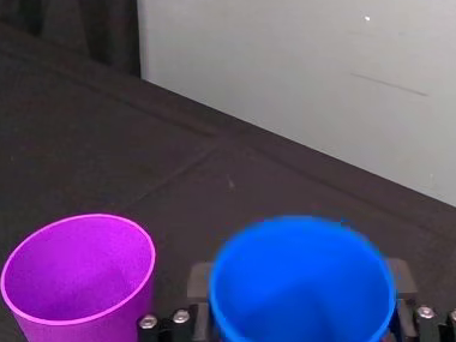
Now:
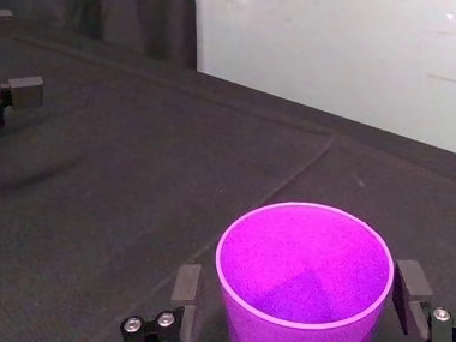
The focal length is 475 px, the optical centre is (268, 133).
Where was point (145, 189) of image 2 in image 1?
[30, 186]
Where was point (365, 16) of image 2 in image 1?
[292, 14]
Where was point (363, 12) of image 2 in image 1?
[290, 10]
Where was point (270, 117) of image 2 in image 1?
[169, 117]
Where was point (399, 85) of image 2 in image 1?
[323, 82]
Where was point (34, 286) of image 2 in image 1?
out of view
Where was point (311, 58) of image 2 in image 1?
[245, 52]
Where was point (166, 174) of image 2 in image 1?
[53, 173]
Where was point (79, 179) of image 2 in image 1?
out of view
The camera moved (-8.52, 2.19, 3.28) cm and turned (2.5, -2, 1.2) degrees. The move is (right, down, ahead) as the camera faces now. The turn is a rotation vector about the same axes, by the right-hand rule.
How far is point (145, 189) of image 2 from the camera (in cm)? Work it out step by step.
In image 1: (30, 186)
Lens distortion: small
Without the rotation = (30, 186) rotated by (-2.5, 2, -1.2) degrees = (50, 211)
Parallax in x = 50 − 145 = -95 px
Pixels from centre = 50 − 268 = -218 px
Depth = (focal length × move right − pixels from centre × move ahead) / parallax = (475 × (-8.52) − (-218) × 3.28) / (-95) = (-4047 − (-715.04)) / (-95) = -3331.96 / (-95) = 35.1 cm
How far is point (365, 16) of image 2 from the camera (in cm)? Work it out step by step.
In image 1: (292, 14)
Lens distortion: small
Without the rotation = (292, 14) rotated by (-2.5, 2, -1.2) degrees = (306, 35)
Parallax in x = 306 − 365 = -59 px
Pixels from centre = 306 − 268 = 38 px
Depth = (focal length × move right − pixels from centre × move ahead) / parallax = (475 × (-8.52) − 38 × 3.28) / (-59) = (-4047 − 124.64) / (-59) = -4171.64 / (-59) = 70.7 cm
